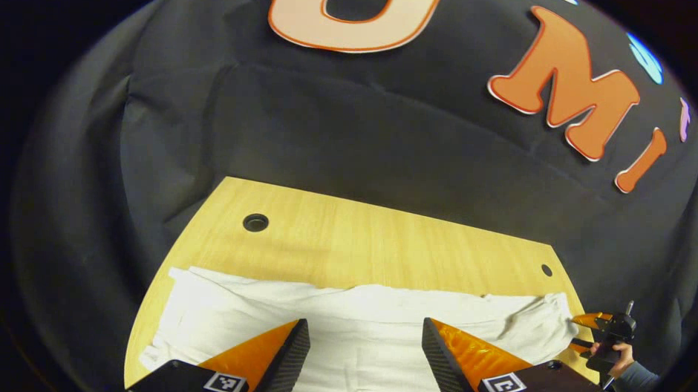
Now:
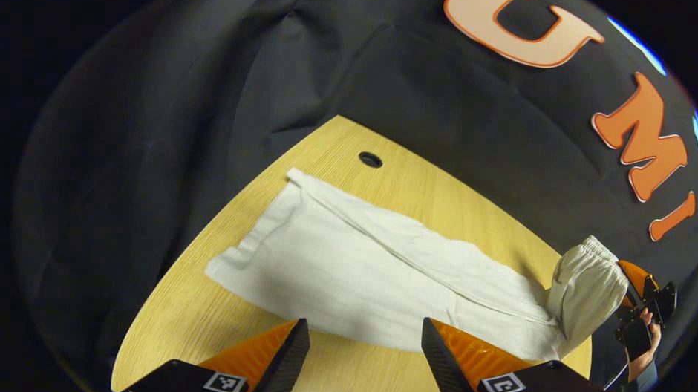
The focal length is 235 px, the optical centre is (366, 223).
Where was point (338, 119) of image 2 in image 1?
[227, 181]
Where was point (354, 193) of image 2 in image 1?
[234, 271]
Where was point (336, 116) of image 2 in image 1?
[224, 178]
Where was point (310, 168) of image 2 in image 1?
[194, 255]
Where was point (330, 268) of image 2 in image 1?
hidden
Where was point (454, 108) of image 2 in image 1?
[319, 134]
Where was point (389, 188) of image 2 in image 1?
[275, 250]
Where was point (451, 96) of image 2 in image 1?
[311, 123]
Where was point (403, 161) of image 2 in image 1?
[295, 208]
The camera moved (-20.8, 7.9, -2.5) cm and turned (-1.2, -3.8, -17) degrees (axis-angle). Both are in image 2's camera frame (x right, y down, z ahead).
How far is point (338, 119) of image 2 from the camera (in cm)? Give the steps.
Match in image 1: (227, 181)
Lens distortion: too large to triangulate
Depth by eye ≈ 58.3 cm
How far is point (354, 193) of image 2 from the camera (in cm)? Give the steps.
Match in image 1: (234, 271)
Lens distortion: too large to triangulate
Depth by eye ≈ 41.1 cm
